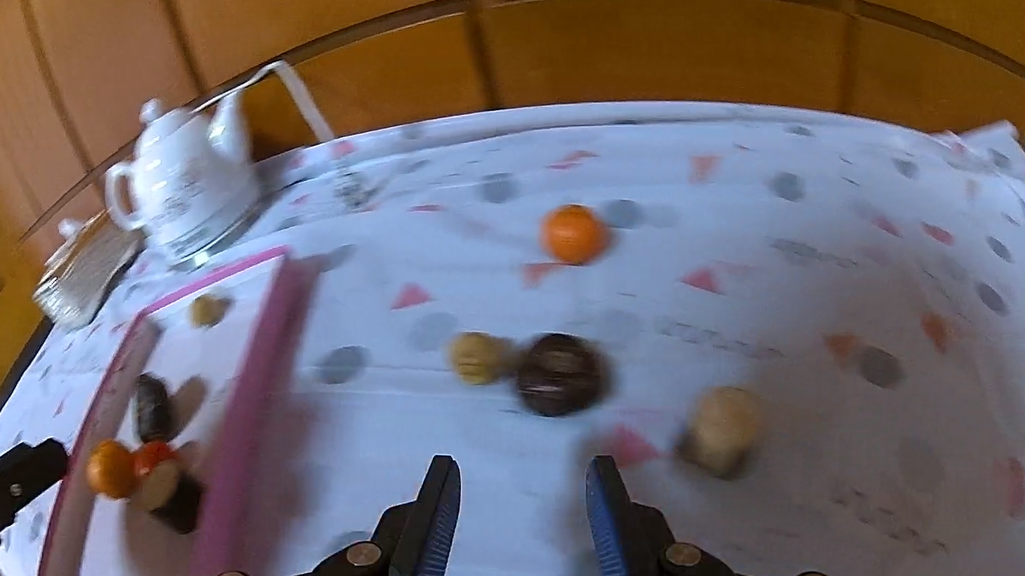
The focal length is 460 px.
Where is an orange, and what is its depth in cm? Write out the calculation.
Location: (574, 235)
Endpoints: (550, 213), (595, 257)
Span in pixels = sqrt((595 - 550)^2 + (257 - 213)^2) = 63 px
Physical span ≈ 3.9 cm
Depth = focal length * physical span / span in pixels = 460 * 3.9 / 63 = 28.5 cm
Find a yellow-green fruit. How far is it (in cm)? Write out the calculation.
Location: (476, 355)
Endpoints: (450, 358), (507, 358)
Span in pixels = 507 - 450 = 57 px
Physical span ≈ 2.9 cm
Depth = focal length * physical span / span in pixels = 460 * 2.9 / 57 = 23.4 cm
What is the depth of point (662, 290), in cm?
26.1
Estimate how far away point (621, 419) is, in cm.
20.6
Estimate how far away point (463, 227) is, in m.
0.329
